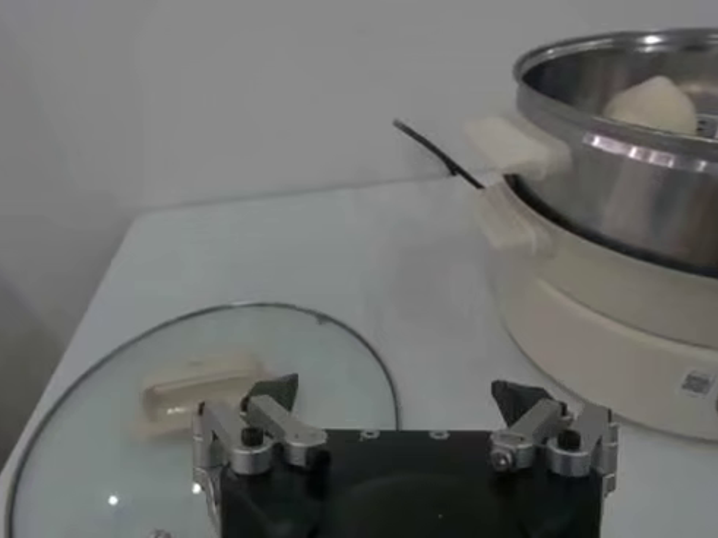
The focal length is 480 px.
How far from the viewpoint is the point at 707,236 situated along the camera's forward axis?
26.2 centimetres

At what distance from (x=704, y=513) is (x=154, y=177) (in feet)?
2.216

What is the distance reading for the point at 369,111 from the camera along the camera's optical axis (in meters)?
0.651

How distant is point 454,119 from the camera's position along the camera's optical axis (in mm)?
669

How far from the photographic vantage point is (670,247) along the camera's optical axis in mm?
276

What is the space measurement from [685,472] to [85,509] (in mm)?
415

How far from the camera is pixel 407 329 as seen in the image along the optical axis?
46.6 cm

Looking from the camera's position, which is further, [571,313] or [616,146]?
[571,313]

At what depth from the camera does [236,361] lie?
35.4cm

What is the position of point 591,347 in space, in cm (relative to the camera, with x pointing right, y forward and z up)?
(17.1, 34.8, -5.7)

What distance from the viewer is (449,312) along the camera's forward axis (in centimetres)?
48.2

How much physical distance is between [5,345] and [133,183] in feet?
1.179

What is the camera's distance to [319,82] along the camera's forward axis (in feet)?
2.033

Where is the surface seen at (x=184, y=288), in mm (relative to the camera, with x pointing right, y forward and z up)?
(-192, 535, -22)

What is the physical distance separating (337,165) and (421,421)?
41.6 cm

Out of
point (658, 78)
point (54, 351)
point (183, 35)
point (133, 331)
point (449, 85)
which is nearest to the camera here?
point (658, 78)

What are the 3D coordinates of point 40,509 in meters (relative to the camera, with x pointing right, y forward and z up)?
(-0.217, 0.329, -0.164)

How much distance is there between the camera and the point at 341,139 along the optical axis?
66.6 centimetres

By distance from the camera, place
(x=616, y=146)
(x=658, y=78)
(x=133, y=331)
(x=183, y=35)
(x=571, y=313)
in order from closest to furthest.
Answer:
(x=616, y=146) → (x=571, y=313) → (x=658, y=78) → (x=133, y=331) → (x=183, y=35)

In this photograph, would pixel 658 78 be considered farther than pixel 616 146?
Yes

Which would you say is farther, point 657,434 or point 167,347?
point 167,347

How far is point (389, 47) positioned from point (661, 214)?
438 millimetres

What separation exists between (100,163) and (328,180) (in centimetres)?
30.1
